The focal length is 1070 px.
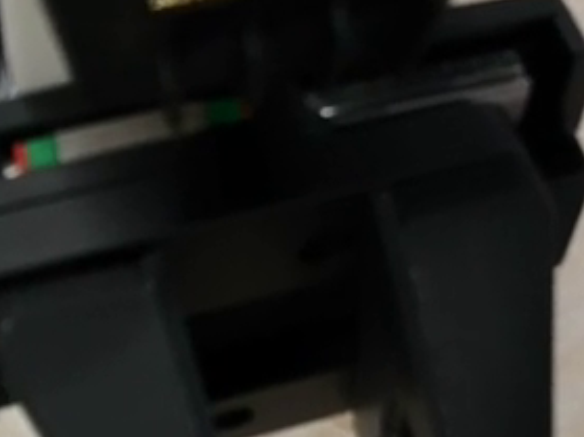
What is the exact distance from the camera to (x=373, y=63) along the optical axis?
0.317 ft

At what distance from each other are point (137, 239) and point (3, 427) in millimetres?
275

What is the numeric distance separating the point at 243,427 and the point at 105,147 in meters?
0.061

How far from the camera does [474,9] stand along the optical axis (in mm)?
140

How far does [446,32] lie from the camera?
0.138 m

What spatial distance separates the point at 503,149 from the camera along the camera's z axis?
0.126m

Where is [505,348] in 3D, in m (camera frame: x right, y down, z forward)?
(0.024, 0.015, 0.117)

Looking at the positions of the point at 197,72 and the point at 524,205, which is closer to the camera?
the point at 197,72

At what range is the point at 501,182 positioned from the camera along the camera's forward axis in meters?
0.124

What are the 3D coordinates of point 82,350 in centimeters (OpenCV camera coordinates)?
(-2.2, 1.4, 11.2)

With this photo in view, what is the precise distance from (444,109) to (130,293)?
0.046 metres

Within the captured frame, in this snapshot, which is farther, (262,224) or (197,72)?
(262,224)

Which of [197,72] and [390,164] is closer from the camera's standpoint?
[197,72]

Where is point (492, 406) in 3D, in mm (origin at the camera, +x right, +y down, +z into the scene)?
(22, 21, 115)

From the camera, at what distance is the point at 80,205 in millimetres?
120

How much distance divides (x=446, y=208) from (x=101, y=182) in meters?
0.040

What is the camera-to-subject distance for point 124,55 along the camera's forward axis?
8.9cm

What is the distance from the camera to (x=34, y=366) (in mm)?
111

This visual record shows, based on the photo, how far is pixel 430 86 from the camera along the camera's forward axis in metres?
0.138
